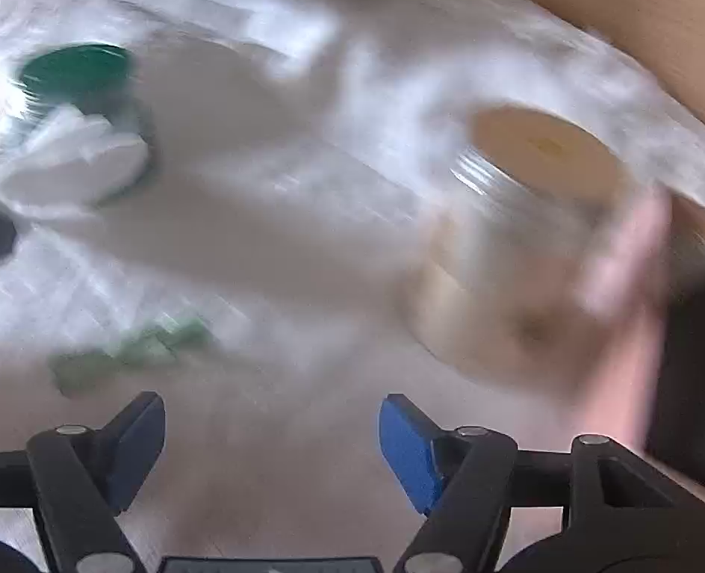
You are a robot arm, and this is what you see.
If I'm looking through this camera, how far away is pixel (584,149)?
0.213 m
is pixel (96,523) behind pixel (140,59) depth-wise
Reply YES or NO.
NO
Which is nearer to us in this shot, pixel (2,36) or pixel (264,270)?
Pixel (264,270)
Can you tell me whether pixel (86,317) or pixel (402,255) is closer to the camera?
Pixel (86,317)
